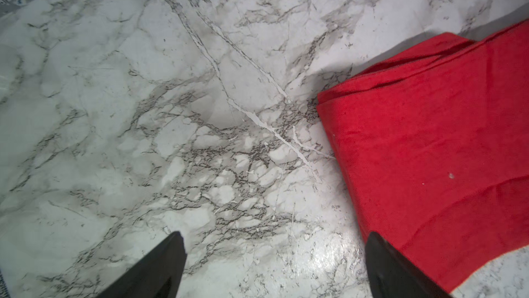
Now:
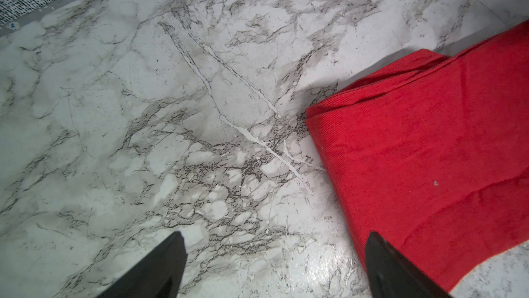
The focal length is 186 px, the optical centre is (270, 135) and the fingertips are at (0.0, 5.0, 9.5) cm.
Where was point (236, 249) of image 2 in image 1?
[242, 234]
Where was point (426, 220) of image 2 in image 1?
[438, 214]
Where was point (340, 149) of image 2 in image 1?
[352, 137]
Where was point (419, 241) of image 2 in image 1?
[429, 234]
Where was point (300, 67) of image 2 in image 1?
[313, 50]
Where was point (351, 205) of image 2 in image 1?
[361, 194]
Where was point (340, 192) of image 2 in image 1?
[350, 181]
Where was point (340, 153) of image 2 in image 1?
[352, 141]
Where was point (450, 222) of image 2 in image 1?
[464, 216]
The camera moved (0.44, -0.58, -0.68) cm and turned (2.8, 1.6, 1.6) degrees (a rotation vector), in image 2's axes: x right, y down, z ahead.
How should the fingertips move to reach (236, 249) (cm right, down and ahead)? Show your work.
Same point in image 1: (242, 234)
Lens distortion: small
With the camera's turn undone = (242, 234) rotated by (-2.8, -1.6, -1.6) degrees = (239, 247)
Parallax in x = 239 − 236 = 3 px, too small to triangulate
Depth ≈ 22.8 cm
Right of the camera ≈ -4.2 cm
Down from the camera ≈ 13.1 cm
From the fingertips = (right, down, depth) − fingertips = (-4.2, 13.1, 22.8) − (0.0, 5.0, 9.5) = (-4.2, 8.1, 13.3) cm
Between the fingers? no
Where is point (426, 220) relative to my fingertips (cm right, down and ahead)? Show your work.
Same point in image 1: (438, 214)
Lens distortion: small
With the camera's turn undone = (438, 214) rotated by (-2.8, -1.6, -1.6) degrees = (434, 218)
Parallax in x = 434 − 426 = 8 px, too small to triangulate
Depth ≈ 22.6 cm
Right of the camera ≈ 18.9 cm
Down from the camera ≈ 9.7 cm
From the fingertips = (right, down, depth) − fingertips = (18.9, 9.7, 22.6) − (0.0, 5.0, 9.5) = (18.9, 4.7, 13.1) cm
Between the fingers? no
